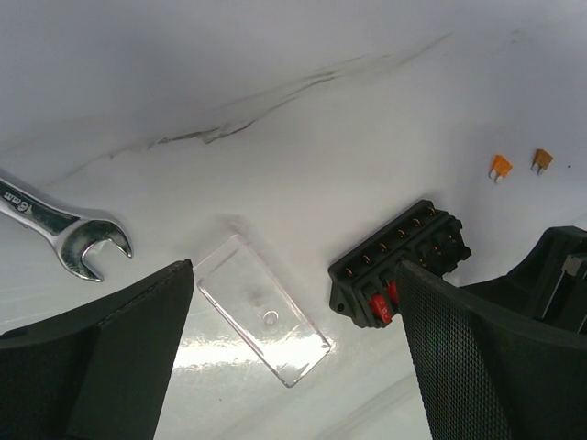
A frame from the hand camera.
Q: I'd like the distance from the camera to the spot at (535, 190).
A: 32.3 cm
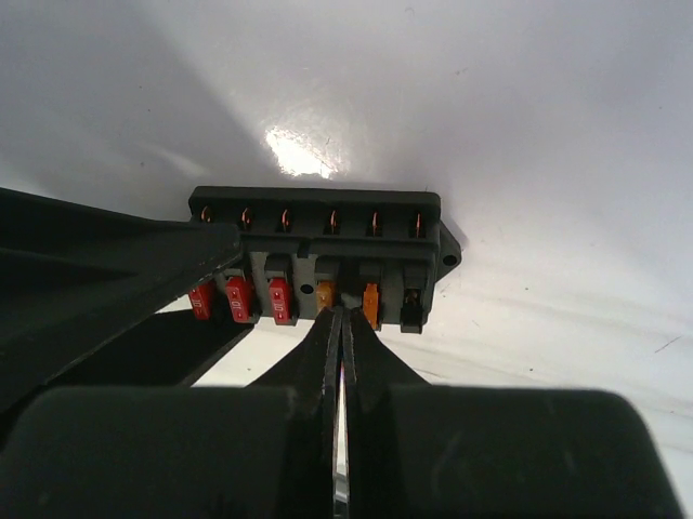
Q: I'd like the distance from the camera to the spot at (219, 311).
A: 15.8 cm
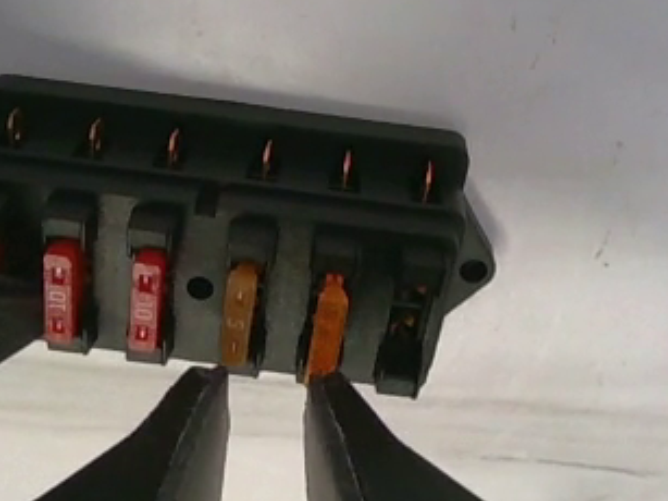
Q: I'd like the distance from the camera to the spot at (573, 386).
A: 20.2 cm
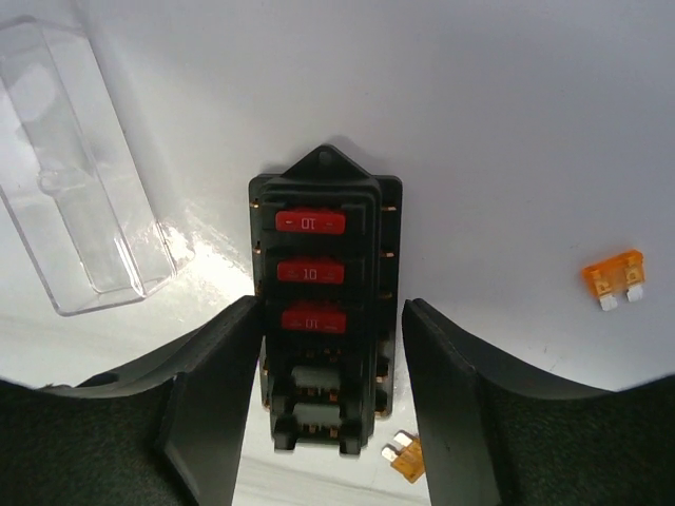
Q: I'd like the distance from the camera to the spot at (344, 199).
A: 11.9 cm
